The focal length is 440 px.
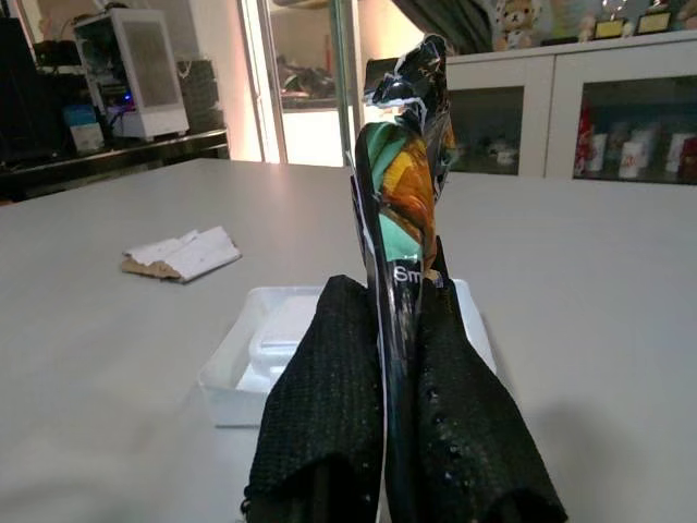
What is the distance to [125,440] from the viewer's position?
216mm

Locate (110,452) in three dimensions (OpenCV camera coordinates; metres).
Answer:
(-0.114, 0.094, 0.210)

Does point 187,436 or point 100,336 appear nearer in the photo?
point 187,436

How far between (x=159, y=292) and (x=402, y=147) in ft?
1.10

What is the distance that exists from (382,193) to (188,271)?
354mm

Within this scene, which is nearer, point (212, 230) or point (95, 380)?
point (95, 380)

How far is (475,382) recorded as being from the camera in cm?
6.3

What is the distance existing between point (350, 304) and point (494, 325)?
21.7cm

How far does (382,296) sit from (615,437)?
171 millimetres

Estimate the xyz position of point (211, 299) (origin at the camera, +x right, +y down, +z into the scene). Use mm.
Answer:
(-111, 34, 357)

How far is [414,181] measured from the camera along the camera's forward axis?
0.09 metres

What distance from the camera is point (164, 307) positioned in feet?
1.15

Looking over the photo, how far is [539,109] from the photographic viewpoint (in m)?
0.93

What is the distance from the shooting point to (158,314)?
0.34 meters

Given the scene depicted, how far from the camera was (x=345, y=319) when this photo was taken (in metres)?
0.07

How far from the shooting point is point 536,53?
89.9cm

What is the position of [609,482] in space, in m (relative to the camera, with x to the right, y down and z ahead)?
(0.101, 0.087, 0.168)

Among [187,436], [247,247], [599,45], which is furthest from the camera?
[599,45]

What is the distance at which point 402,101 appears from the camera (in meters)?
0.12

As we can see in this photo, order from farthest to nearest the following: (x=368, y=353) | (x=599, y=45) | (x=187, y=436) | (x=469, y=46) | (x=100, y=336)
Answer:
(x=469, y=46) → (x=599, y=45) → (x=100, y=336) → (x=187, y=436) → (x=368, y=353)

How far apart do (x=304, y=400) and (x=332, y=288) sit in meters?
0.03

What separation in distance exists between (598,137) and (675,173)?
166 millimetres

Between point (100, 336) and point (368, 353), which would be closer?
point (368, 353)
